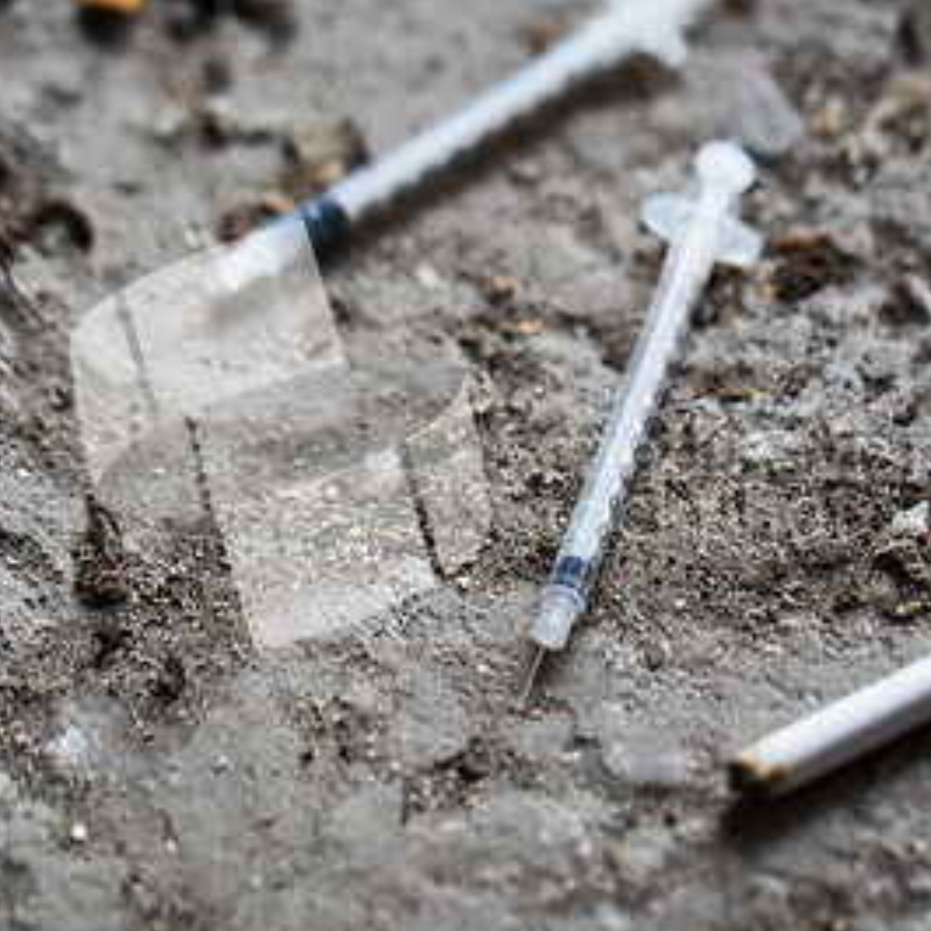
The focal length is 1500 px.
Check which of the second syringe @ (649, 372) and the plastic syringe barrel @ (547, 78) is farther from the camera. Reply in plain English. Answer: Farther: the plastic syringe barrel
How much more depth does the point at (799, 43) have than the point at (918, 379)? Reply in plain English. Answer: 4 cm, approximately.
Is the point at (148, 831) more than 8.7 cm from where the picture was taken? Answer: Yes
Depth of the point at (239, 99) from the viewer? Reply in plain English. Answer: 23 cm from the camera.
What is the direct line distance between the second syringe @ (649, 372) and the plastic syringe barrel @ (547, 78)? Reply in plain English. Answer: Close to 6 cm.
